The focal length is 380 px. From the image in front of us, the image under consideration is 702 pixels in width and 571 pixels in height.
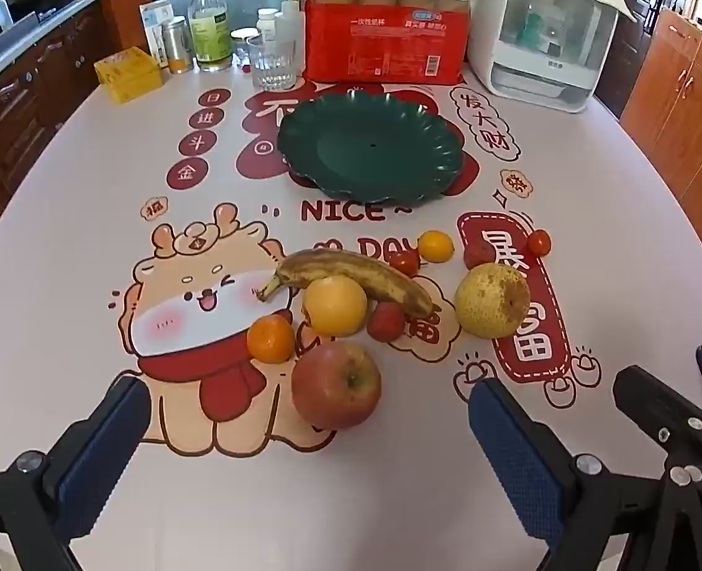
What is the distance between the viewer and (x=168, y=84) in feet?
1.92

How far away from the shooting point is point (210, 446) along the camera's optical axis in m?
0.27

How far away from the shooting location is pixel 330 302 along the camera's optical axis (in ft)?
1.00

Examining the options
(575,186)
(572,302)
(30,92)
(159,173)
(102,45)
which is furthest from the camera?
(102,45)

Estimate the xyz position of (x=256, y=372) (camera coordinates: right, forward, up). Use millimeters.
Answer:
(-79, 310, -74)

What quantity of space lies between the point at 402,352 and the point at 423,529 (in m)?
0.15

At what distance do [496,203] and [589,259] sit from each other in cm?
14.4

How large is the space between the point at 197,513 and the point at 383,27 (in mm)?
665

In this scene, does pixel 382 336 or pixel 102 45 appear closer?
pixel 382 336

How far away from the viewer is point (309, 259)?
34.0 centimetres

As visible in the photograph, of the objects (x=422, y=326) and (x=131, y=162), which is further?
(x=131, y=162)

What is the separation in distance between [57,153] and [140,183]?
8.84 inches

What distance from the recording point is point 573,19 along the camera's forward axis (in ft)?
1.56

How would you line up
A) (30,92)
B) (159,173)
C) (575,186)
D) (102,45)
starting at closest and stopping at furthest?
(159,173)
(575,186)
(30,92)
(102,45)

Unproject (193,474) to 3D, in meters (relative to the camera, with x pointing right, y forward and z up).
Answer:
(-0.120, 0.257, -0.151)

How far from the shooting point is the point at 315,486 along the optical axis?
264 millimetres

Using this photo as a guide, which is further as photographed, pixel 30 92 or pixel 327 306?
pixel 30 92

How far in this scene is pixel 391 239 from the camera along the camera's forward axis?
403 millimetres

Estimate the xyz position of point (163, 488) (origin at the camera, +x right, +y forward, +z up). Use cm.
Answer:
(-14.3, 24.6, -16.4)

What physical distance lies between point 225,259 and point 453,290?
0.23 meters

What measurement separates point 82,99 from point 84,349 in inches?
72.39

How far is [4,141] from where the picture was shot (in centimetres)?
91.5

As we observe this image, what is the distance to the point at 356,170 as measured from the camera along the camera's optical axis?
45.3cm
